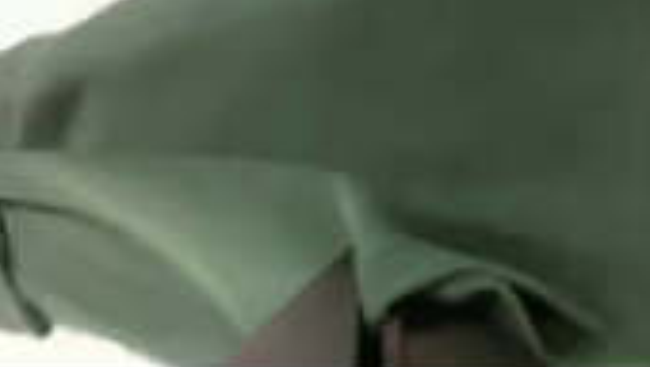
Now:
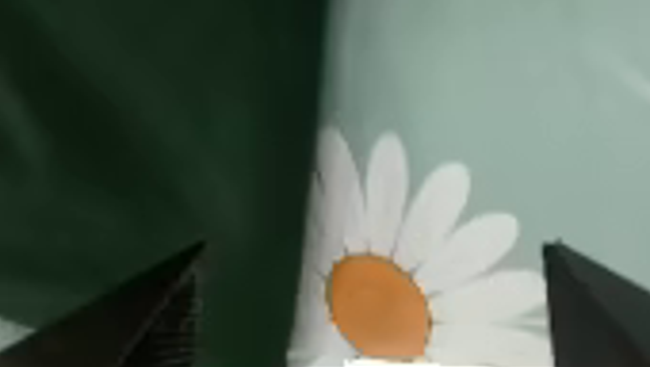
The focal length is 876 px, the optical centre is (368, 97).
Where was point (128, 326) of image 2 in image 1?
on the gripper
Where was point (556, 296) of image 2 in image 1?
on the gripper
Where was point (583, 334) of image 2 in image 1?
on the gripper
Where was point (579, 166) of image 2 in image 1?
out of view
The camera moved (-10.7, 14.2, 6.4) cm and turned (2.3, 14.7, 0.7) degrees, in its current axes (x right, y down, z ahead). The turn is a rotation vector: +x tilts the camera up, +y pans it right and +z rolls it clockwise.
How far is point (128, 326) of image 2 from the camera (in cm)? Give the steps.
Same point in image 1: it moves with the camera, so can't triangulate
Depth ≈ 14.8 cm
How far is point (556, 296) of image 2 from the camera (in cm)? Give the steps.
Same point in image 1: it moves with the camera, so can't triangulate
Depth ≈ 18.7 cm
